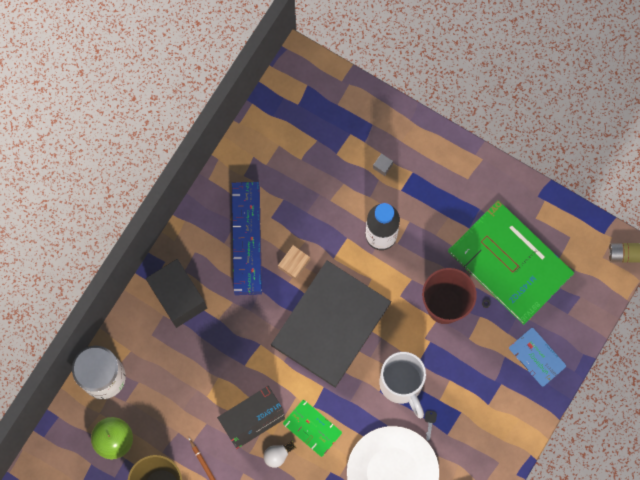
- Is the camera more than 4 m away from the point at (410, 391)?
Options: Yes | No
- No
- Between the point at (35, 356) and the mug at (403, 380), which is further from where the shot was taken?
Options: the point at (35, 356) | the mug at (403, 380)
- the point at (35, 356)
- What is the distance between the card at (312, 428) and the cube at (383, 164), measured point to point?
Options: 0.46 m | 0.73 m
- 0.46 m
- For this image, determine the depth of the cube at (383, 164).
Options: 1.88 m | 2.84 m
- 2.84 m
